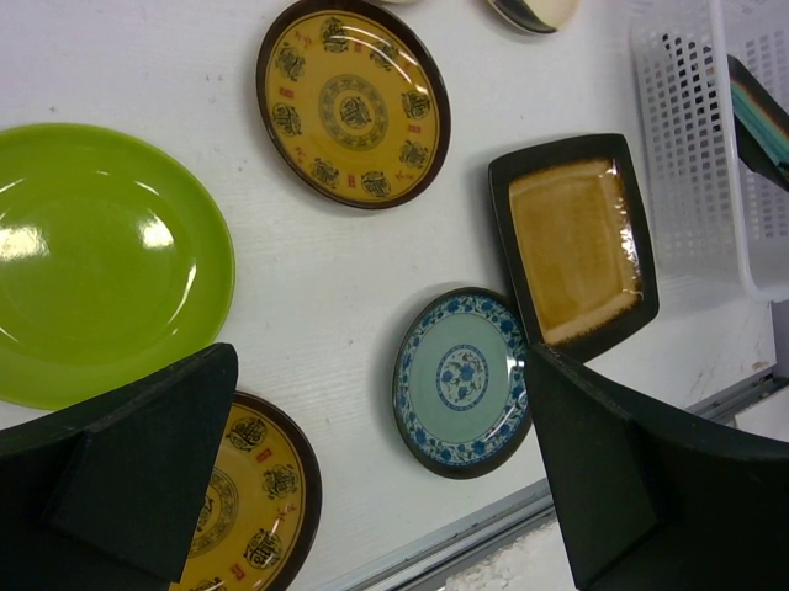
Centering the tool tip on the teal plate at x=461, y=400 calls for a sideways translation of 5.7 centimeters right.
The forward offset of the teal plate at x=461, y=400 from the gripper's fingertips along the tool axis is 10.2 centimeters.
